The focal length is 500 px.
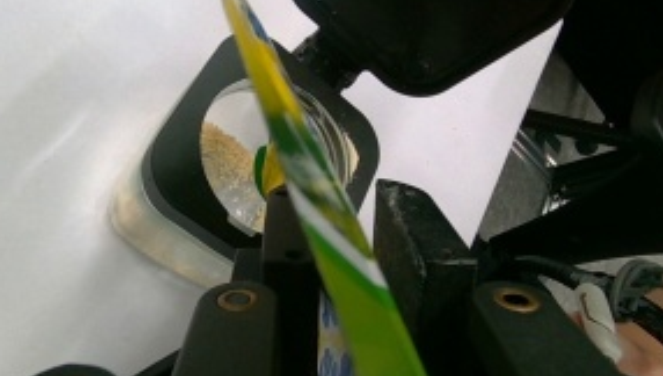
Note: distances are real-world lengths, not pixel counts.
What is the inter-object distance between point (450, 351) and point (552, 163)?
150.4 centimetres

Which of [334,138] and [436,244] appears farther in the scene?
[334,138]

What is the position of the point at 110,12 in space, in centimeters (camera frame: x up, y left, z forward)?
(8.3, 10.5, 23.4)

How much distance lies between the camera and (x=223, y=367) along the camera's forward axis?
0.061 metres

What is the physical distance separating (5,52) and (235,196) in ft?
0.420

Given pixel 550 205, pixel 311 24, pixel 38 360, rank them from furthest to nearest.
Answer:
pixel 550 205, pixel 311 24, pixel 38 360

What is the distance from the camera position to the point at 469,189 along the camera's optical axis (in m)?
0.343

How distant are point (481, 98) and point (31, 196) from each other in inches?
11.47

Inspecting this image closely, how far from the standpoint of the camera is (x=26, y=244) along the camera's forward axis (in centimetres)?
19.4

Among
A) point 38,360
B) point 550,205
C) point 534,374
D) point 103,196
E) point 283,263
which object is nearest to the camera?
point 534,374

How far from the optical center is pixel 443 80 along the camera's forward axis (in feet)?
0.606

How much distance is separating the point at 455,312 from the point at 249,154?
115 millimetres

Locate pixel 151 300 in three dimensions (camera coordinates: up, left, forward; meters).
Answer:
(-0.050, 0.080, 0.216)

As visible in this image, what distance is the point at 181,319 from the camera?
222mm

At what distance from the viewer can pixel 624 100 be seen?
52.15 inches

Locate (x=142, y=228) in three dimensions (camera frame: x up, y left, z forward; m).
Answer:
(-0.017, 0.078, 0.201)

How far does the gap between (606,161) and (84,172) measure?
1426 mm

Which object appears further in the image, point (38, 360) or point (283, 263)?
point (38, 360)

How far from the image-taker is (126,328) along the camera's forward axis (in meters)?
0.208

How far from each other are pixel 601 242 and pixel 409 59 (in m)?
0.368

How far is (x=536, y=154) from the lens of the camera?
4.683 ft

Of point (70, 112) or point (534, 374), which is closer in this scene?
point (534, 374)

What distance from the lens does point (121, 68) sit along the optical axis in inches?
9.11
